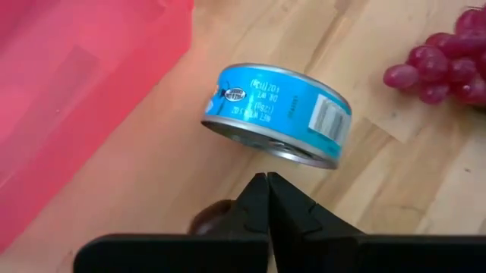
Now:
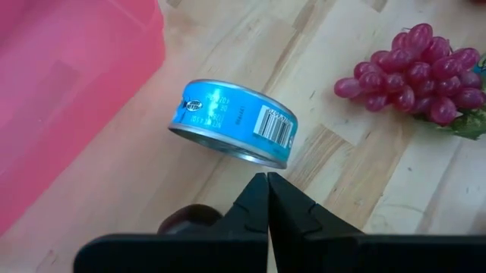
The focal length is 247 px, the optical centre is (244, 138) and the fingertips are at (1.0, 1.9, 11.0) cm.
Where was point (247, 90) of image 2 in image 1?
[300, 76]
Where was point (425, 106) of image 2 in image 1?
out of view
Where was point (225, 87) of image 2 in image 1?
[274, 72]
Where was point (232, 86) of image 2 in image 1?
[282, 71]
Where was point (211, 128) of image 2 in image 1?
[257, 122]
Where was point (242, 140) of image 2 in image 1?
[293, 136]
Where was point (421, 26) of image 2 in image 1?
out of view
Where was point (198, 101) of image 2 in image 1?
[240, 90]
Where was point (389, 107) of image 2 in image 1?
[447, 98]
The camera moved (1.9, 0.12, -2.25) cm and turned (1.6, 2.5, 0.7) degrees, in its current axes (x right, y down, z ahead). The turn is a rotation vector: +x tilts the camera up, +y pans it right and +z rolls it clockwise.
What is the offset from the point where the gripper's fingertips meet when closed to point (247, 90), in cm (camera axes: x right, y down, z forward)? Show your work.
Match in image 1: (300, 76)
Lens distortion: small
Corrected for the turn = (300, 76) rotated by (-1.6, -2.5, -0.7) degrees = (288, 83)
Disparity in x = 288 - 247 = 41 px
Pixels from centre = 288 - 244 = 44 px
Depth = (focal length * move right - pixels from centre * move ahead) / disparity = (247 * 1.9 - 44 * (-2.25)) / 41 = (469.3 - (-99)) / 41 = 568.3 / 41 = 13.9 cm
Right of the camera = (x - centre x) * depth / focal length = (247 - 244) * 13.9 / 247 = 0.2 cm
Down from the camera = (y - centre y) * depth / focal length = (90 - 138) * 13.9 / 247 = -2.7 cm
Offset = (right, down, depth) - fingertips = (0.2, -2.7, 13.9) - (1.0, 1.9, 11.0) = (-0.8, -4.6, 2.9) cm
Would closing now pinch that exact spot? no
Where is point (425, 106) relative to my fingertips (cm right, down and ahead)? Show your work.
Match in image 1: out of view, so can't triangulate
Depth ~ 20.7 cm
Right of the camera ~ 15.4 cm
Down from the camera ~ -2.7 cm
Offset = (right, down, depth) - fingertips = (15.4, -2.7, 20.7) - (1.0, 1.9, 11.0) = (14.4, -4.6, 9.7) cm
Would closing now pinch that exact spot? no
